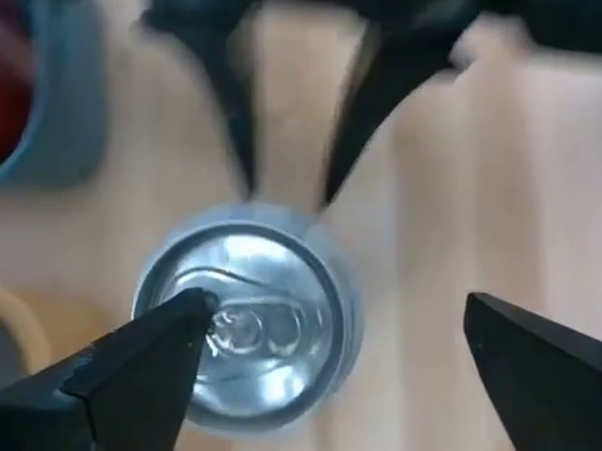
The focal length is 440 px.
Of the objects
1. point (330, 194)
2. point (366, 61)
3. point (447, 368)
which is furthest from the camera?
point (447, 368)

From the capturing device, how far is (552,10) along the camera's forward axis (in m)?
0.12

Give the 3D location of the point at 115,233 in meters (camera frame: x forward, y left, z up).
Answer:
(0.230, 0.099, -0.004)

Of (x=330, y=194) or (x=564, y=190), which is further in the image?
(x=564, y=190)

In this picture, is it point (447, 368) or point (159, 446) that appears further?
point (447, 368)

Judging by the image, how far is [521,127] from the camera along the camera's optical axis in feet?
0.79

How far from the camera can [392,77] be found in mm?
142

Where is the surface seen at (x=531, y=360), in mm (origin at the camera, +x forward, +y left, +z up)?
(81, -43, -25)

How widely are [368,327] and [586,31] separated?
157 millimetres

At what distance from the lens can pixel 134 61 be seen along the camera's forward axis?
240mm

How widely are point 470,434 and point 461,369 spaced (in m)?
0.03

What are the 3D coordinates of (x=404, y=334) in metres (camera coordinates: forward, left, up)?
(0.228, -0.054, -0.057)

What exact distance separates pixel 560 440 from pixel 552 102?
0.22 m

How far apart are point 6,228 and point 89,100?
0.08 metres

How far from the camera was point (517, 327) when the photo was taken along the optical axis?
85 mm

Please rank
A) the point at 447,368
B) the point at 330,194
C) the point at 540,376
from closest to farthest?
1. the point at 540,376
2. the point at 330,194
3. the point at 447,368

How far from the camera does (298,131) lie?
23.8cm

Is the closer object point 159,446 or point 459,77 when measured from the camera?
point 159,446

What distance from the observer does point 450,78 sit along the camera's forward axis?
243mm

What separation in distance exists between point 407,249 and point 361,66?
11.6cm

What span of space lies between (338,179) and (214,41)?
0.07 m

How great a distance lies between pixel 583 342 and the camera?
0.08 meters

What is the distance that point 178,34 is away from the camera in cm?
13.9
